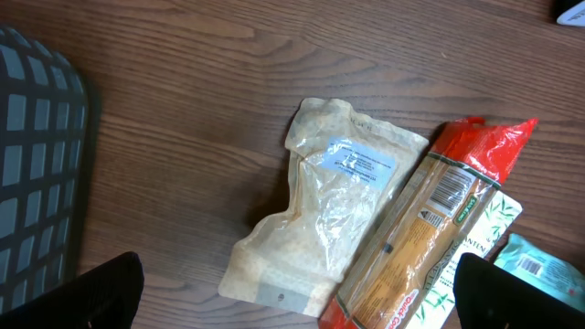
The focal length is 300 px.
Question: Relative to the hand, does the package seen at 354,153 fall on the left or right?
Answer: Right!

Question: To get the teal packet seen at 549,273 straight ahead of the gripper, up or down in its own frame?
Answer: The gripper should go down.

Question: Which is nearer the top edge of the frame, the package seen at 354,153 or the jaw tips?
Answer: The package seen at 354,153 is nearer the top of the frame than the jaw tips.

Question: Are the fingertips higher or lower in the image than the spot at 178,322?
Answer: The fingertips are higher in the image.

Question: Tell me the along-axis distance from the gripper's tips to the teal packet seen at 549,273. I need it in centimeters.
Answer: Looks like 17cm.

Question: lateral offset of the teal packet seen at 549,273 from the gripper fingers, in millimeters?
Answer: Estimate: 289mm to the right.

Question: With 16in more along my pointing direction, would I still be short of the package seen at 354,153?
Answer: no

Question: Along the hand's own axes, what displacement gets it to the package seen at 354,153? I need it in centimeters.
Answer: It's 6cm to the right, 4cm down and 19cm forward in the gripper's frame.

